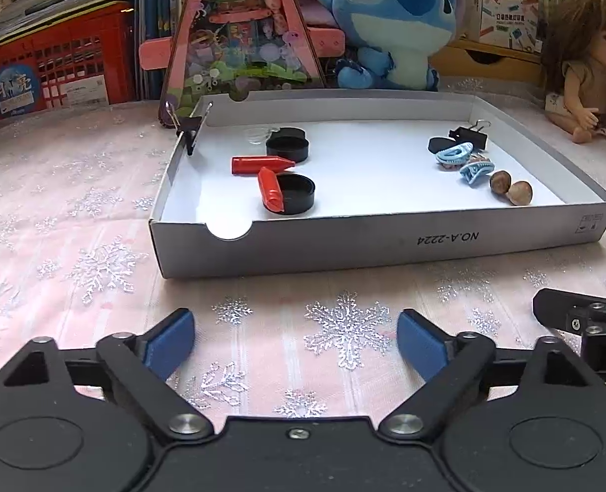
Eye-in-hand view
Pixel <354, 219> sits 6.6 in from the camera.
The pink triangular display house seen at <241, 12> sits 12.5 in from the camera.
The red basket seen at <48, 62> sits 14.2 in from the camera.
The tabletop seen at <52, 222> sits 8.5 in from the camera.
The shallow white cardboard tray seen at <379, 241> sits 7.0 in from the camera.
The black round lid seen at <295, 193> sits 8.9 in from the camera.
